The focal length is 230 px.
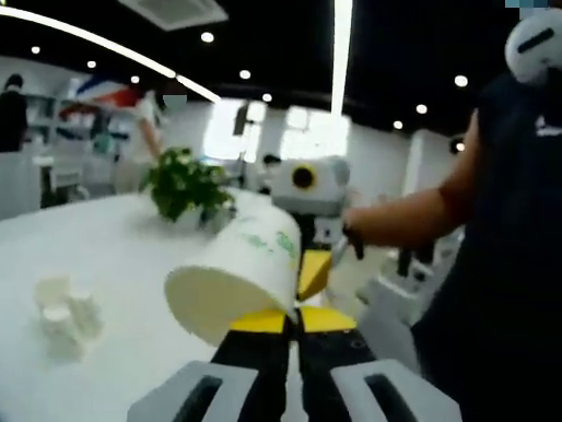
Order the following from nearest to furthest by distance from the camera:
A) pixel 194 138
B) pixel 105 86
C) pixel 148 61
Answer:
pixel 148 61 → pixel 105 86 → pixel 194 138

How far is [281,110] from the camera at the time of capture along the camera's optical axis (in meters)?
5.55

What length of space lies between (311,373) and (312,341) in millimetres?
18

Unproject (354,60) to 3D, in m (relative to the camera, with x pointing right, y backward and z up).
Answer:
(1.116, -2.890, 2.285)

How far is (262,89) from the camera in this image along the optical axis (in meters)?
5.02

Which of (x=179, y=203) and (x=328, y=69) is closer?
(x=179, y=203)

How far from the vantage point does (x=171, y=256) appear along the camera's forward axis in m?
0.67

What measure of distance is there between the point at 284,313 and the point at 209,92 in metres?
6.22

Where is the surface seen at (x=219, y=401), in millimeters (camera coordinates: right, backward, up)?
(-17, -46, -51)

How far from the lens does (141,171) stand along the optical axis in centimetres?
131.7

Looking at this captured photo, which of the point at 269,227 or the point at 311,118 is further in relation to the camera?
the point at 311,118

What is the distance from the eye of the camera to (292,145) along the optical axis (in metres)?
5.63

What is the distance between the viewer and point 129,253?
1.977 ft

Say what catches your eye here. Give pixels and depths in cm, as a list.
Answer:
- counter (119, 256): 56.5 cm

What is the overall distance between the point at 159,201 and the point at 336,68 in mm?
2894

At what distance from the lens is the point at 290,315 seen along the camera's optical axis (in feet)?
0.32

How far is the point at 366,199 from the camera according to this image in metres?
5.26
